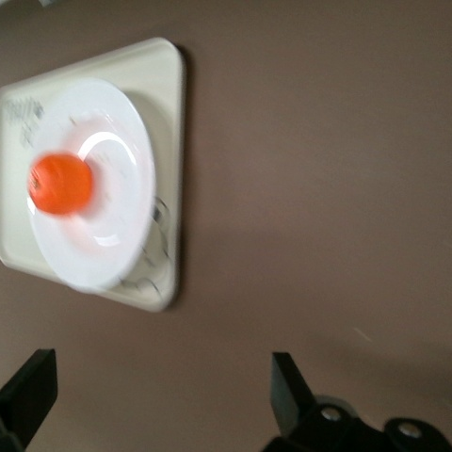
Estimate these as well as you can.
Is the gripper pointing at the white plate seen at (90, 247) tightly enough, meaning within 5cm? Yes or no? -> No
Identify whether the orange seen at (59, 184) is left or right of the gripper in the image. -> left
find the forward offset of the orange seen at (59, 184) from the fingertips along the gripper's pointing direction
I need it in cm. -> 24.8
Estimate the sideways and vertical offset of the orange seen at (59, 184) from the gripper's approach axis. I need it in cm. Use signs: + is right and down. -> [-13.1, -7.9]
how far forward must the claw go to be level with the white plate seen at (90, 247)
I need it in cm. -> 28.6
